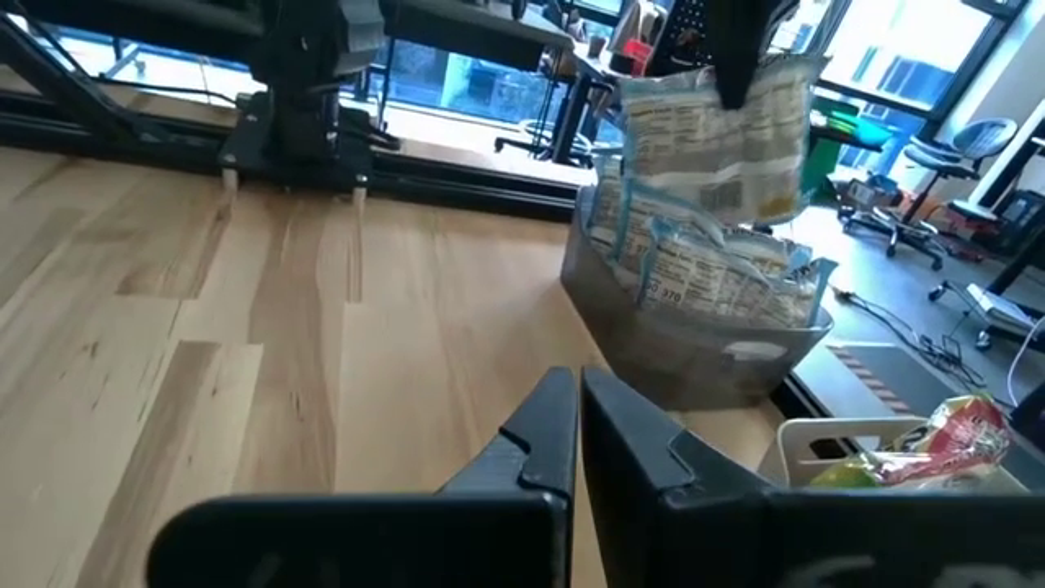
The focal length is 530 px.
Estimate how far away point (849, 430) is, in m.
0.27
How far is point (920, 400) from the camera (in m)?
2.19
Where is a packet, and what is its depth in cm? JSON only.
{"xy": [944, 456], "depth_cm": 22.0}
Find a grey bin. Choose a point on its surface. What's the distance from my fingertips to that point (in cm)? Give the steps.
Where the fingertips would meet: pixel (584, 385), depth ≈ 10.9 cm
Grey bin: pixel (702, 366), depth ≈ 35.7 cm
Ahead = object depth - fingertip depth = 35.7 - 10.9 = 24.8 cm
Right of the fingertips ≈ 10.4 cm
Down from the fingertips ≈ 3.0 cm
Straight-line distance = sqrt(ahead^2 + right^2 + down^2) = sqrt(24.8^2 + 10.4^2 + 3.0^2) = 27.1 cm
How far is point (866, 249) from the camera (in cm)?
374.1
